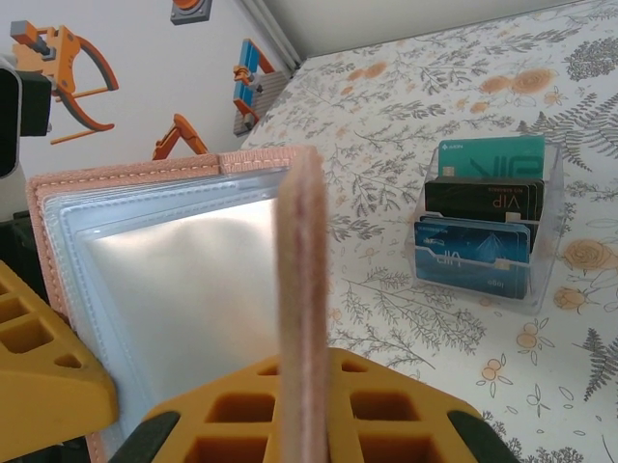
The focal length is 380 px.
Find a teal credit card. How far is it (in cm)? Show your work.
Pixel: (509, 156)
Opposite edges: (438, 157), (544, 157)
Apparent size = 544 - 438 = 106 px
Real size ≈ 8.4 cm
Depth = focal length * real size / apparent size = 380 * 8.4 / 106 = 30.1 cm
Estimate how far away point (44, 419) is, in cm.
9.8
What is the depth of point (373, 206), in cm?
45.0
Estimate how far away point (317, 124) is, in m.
0.628
